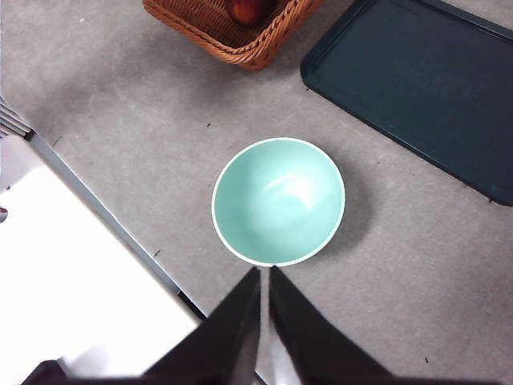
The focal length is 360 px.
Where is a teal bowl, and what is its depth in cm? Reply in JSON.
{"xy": [278, 198], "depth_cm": 37.6}
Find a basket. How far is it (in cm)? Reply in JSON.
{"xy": [203, 20], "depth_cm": 47.5}
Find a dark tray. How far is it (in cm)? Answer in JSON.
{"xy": [421, 68], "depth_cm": 38.1}
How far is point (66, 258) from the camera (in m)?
0.41
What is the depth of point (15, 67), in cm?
54.9
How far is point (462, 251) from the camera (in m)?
0.32
